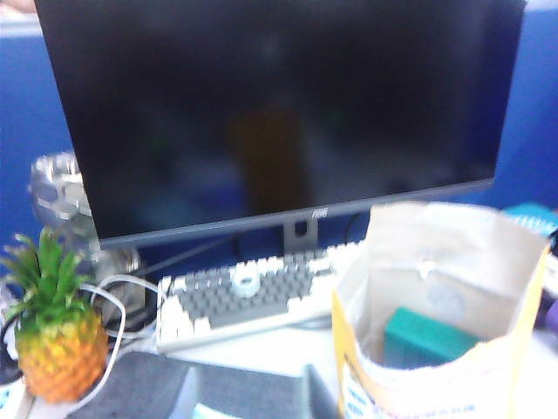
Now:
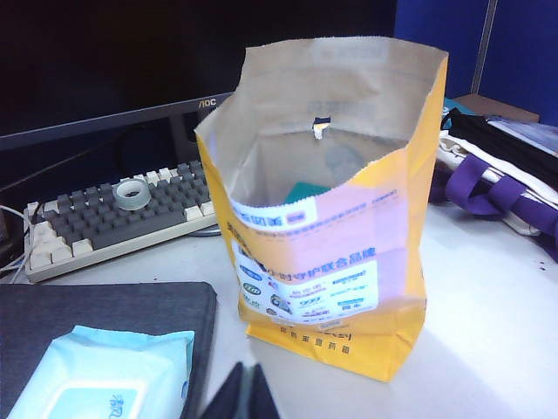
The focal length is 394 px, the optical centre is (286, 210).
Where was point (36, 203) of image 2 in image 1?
[169, 278]
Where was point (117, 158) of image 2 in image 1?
[234, 245]
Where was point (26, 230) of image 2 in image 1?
[160, 305]
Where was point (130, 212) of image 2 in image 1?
[242, 298]
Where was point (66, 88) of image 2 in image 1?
[214, 200]
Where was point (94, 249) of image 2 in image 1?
[211, 328]
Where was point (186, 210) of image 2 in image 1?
[288, 302]
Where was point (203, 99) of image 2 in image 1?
[316, 211]
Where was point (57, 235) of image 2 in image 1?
[183, 310]
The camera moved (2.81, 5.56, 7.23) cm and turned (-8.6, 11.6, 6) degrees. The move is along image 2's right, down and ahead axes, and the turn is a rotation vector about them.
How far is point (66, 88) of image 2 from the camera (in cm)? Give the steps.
Match in image 1: (214, 200)
Lens distortion: small
Corrected for the turn = (214, 200) rotated by (8.6, -11.6, -6) degrees = (121, 150)
Shift in y = 150 − 88 = 62 px
Pixels from centre = 150 − 210 = -60 px
Depth = (focal length × move down − pixels from centre × move ahead) / shift = (394 × 5.56 − (-60) × 7.23) / 62 = (2190.64 − (-433.8)) / 62 = 2624.44 / 62 = 42.3 cm
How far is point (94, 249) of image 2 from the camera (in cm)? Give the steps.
Match in image 1: (211, 328)
Lens distortion: small
Corrected for the turn = (211, 328) rotated by (8.6, -11.6, -6) degrees = (138, 282)
Shift in x = 138 − 94 = 44 px
Pixels from centre = 138 − 286 = -148 px
Depth = (focal length × move right − pixels from centre × move ahead) / shift = (394 × 2.81 − (-148) × 7.23) / 44 = (1107.14 − (-1070.04)) / 44 = 2177.18 / 44 = 49.5 cm
